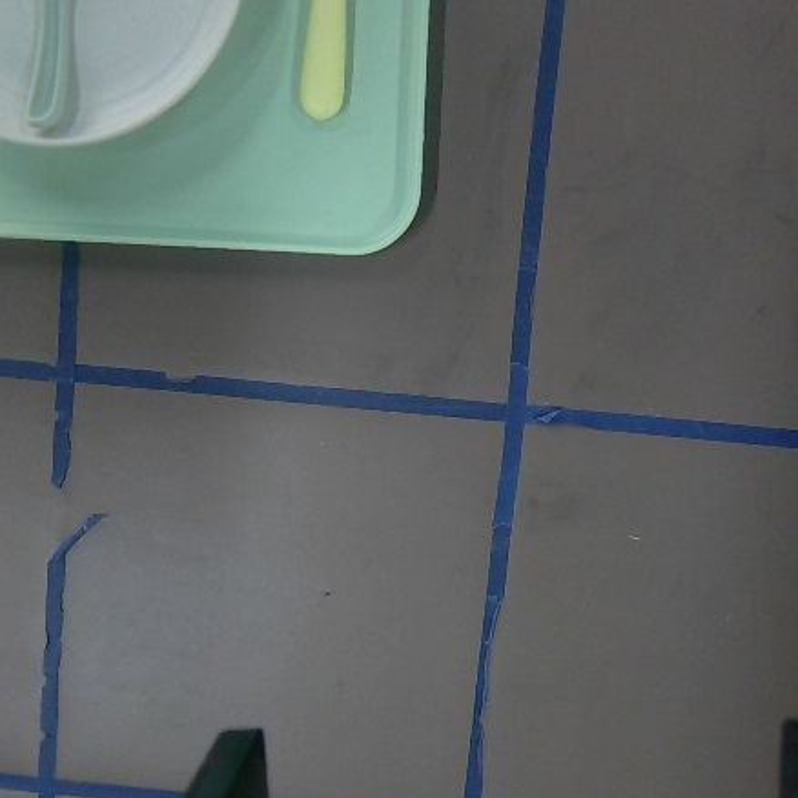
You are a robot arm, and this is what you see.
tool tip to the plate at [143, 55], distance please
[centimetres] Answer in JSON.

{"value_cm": 41.4}

